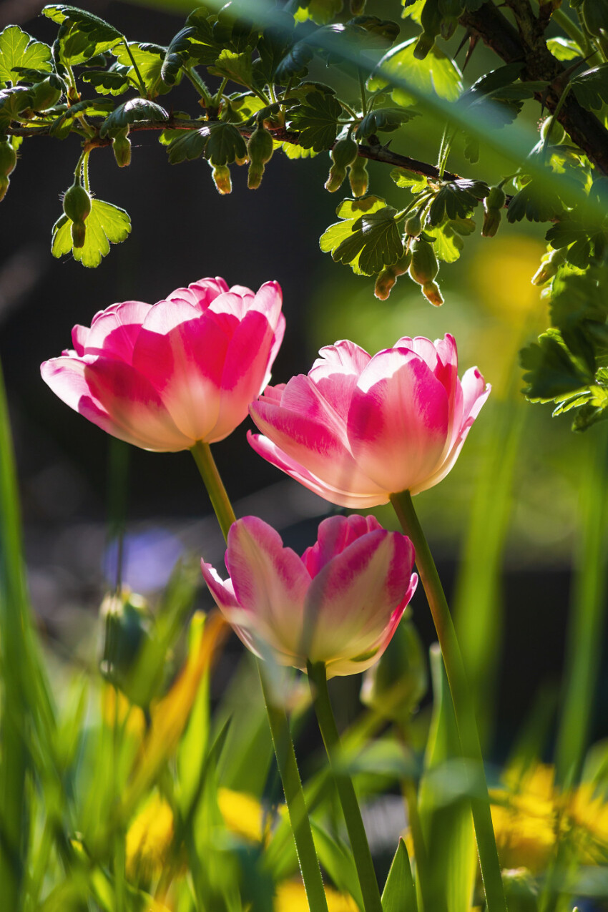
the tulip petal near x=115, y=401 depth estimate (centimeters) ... 37.0
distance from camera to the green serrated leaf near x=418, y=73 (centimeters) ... 37.2
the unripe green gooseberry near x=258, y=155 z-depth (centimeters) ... 33.4
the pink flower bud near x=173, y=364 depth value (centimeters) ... 37.1
